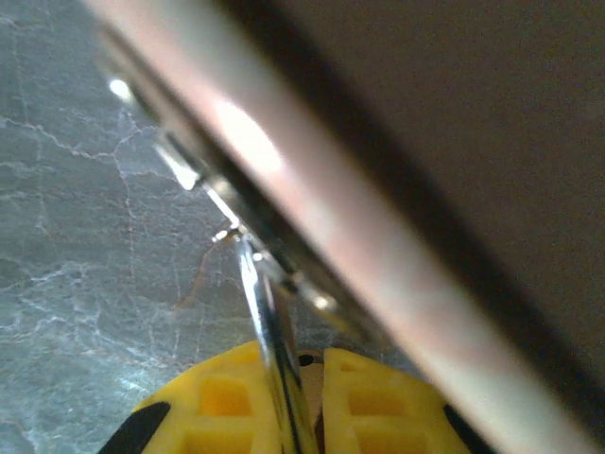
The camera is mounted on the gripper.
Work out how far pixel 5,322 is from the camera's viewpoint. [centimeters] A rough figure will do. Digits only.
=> 10
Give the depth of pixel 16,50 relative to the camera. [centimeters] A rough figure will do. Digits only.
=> 9
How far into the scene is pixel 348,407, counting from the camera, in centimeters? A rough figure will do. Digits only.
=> 7
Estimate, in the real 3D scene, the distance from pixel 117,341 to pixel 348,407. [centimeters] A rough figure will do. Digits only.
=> 7
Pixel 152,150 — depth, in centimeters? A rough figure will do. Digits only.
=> 9
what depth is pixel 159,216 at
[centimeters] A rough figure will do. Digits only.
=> 10
